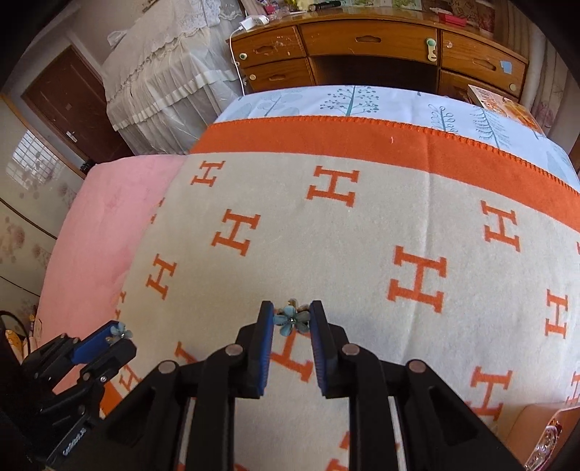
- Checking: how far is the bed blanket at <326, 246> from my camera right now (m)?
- 0.181 m, roughly.
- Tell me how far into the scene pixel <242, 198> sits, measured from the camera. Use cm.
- 23.2 cm, roughly.
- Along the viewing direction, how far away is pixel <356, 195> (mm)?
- The depth is 192 mm.
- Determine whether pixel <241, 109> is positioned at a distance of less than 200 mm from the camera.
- No
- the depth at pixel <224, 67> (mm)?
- 771 mm or so.
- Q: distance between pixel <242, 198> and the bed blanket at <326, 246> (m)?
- It's about 0.110 m.
